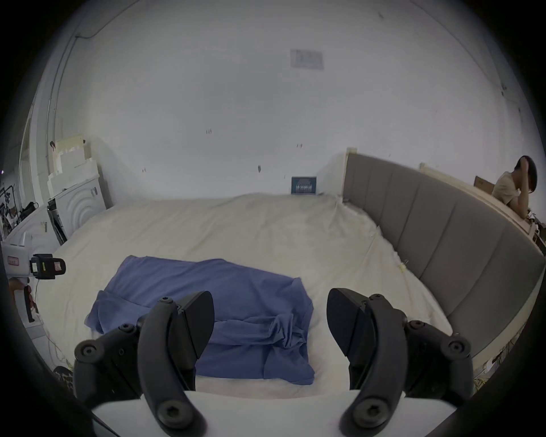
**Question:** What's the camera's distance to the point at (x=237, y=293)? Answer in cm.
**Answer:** Estimated at 37.0 centimetres.

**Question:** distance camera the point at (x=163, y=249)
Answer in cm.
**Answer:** 53.1 centimetres from the camera.

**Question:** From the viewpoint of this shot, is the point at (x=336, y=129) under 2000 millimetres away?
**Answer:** yes

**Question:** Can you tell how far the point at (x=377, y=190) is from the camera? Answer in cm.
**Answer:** About 61.2 centimetres.

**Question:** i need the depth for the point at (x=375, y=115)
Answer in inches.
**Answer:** The point at (x=375, y=115) sits about 34.0 inches away.

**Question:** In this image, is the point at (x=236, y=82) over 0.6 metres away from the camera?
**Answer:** yes

